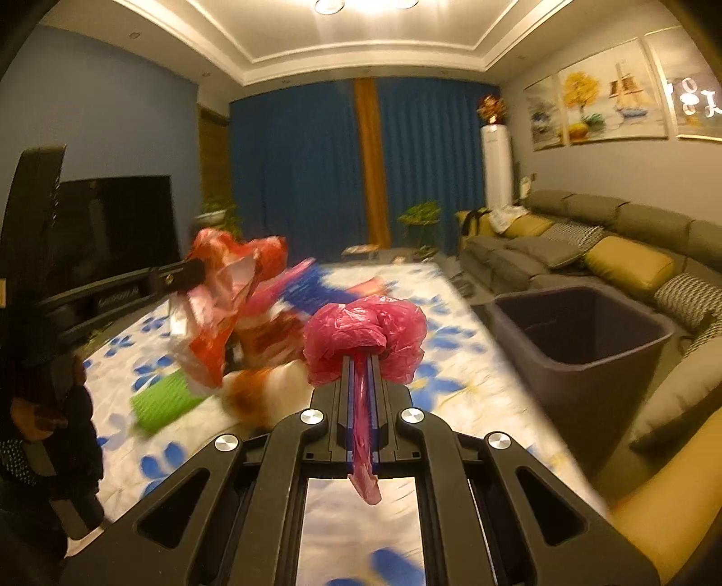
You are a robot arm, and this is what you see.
[INFO] d_depth(the spot at pixel [573, 241], the spot at pixel [206, 292]): 1293 mm.
[INFO] distance between the spot at pixel [573, 241] and the spot at pixel [544, 276]: 488 mm.
[INFO] depth reading for the spot at pixel [571, 263]: 1397 mm.
[INFO] depth to the spot at pixel [544, 276]: 1365 mm.
[INFO] the spot at pixel [260, 371] distance from lens: 246 mm.
[INFO] 3D distance between the spot at pixel [571, 263] and the spot at pixel [278, 471]: 1938 mm.
[INFO] est. distance the spot at pixel [487, 324] to the spot at pixel [260, 371]: 344 mm.
[INFO] d_depth(the spot at pixel [487, 324], the spot at pixel [278, 471]): 360 mm.
